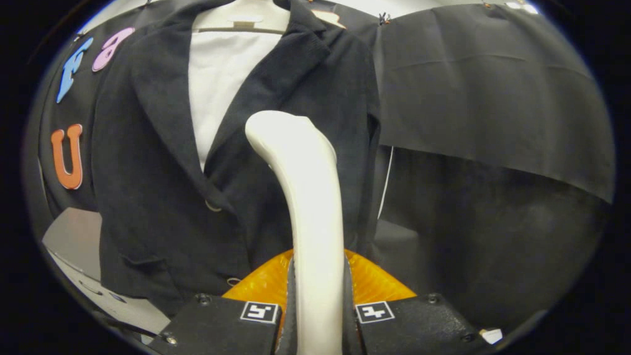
* **the jacket @ (167, 151) distance from lens:** 0.151 meters
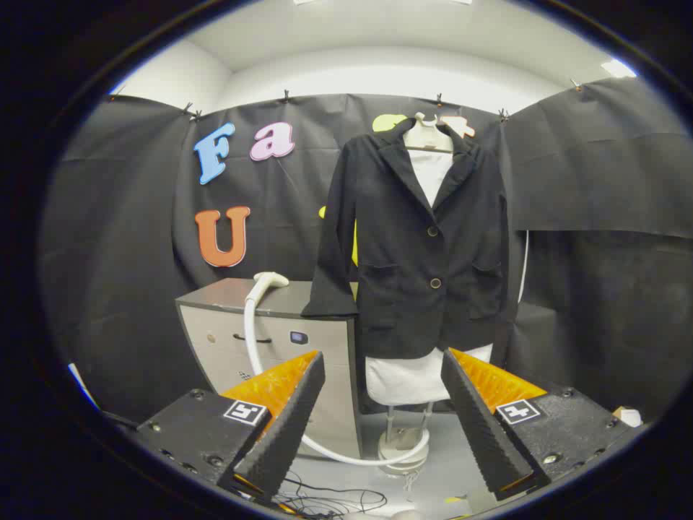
* **the square black-and-white fiducial marker @ (245, 412) distance from lens:** 0.066 meters
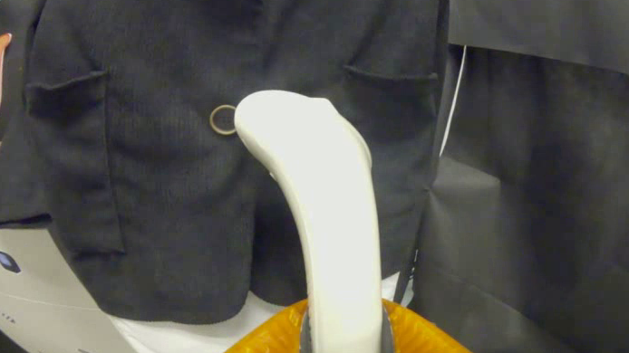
* **point (345, 14) distance from lens:** 0.194 meters
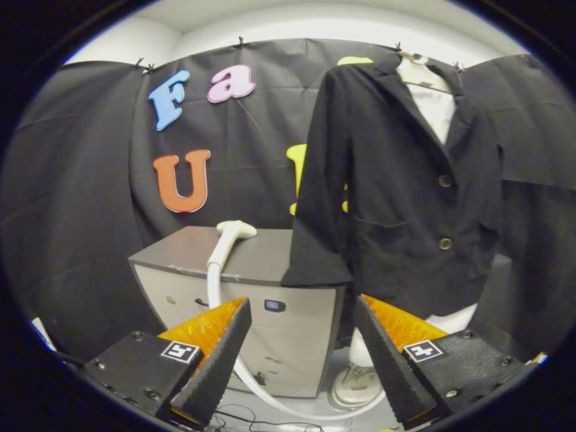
* **point (332, 265) distance from lens:** 0.344 meters
